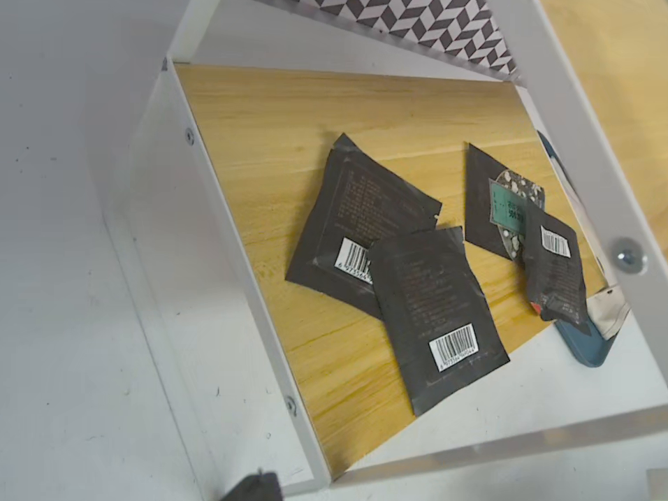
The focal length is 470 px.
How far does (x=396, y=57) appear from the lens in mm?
602

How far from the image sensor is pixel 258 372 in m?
0.398

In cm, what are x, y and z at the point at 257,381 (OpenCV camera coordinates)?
(-5.3, 9.4, 39.4)

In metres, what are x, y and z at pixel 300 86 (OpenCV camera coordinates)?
(-0.018, -0.091, 0.285)

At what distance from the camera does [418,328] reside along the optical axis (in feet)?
0.867

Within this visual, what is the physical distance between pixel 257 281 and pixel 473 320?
0.441 ft

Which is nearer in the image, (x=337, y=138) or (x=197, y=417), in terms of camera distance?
(x=337, y=138)

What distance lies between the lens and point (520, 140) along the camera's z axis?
0.389m

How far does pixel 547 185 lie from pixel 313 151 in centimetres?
22.8

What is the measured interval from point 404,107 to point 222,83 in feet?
0.414

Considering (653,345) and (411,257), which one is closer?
(653,345)

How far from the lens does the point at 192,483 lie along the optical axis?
35.6cm

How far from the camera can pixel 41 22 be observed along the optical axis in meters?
0.408

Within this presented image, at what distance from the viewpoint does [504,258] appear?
1.070ft

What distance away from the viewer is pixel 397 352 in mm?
258

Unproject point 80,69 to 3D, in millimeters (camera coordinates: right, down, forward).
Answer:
(-188, -132, 411)

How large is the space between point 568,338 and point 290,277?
1.550 feet

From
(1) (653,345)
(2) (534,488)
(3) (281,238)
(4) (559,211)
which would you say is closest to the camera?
(1) (653,345)

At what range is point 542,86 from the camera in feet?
0.336

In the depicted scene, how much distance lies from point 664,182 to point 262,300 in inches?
7.05

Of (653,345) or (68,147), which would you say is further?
(68,147)

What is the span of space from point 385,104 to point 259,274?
0.147 metres

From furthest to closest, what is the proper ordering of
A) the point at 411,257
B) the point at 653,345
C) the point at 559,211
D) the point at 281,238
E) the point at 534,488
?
the point at 534,488 > the point at 559,211 > the point at 411,257 > the point at 281,238 > the point at 653,345
